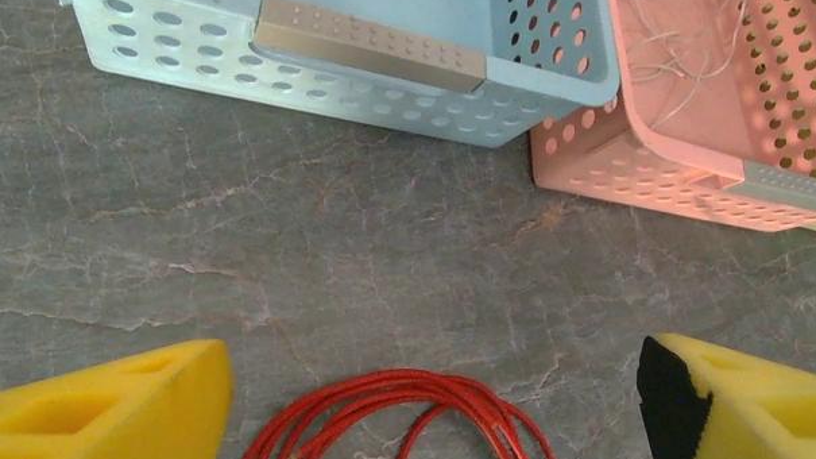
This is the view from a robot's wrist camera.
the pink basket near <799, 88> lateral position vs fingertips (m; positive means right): +0.25
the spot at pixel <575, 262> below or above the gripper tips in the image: above
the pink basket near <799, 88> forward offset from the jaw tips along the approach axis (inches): 11
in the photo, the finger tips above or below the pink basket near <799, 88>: below
